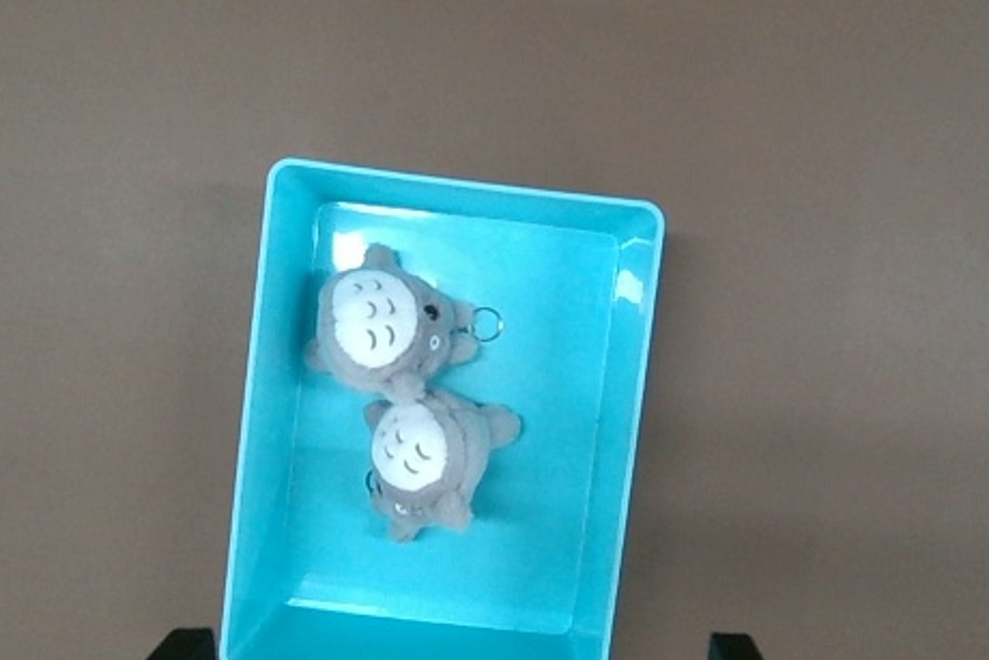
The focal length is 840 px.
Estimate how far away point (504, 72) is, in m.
0.60
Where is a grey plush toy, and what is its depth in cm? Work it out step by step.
Position in the image: (433, 443)
Endpoints: (442, 391), (447, 527)
Apparent span = sqrt((447 - 442)^2 + (527 - 391)^2) = 136 px
Actual span: about 9.1 cm
Depth = focal length * actual span / apparent span = 840 * 9.1 / 136 = 56.2 cm
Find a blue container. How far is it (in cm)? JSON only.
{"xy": [491, 613], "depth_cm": 62.3}
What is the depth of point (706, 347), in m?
0.62
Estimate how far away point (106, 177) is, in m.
0.60
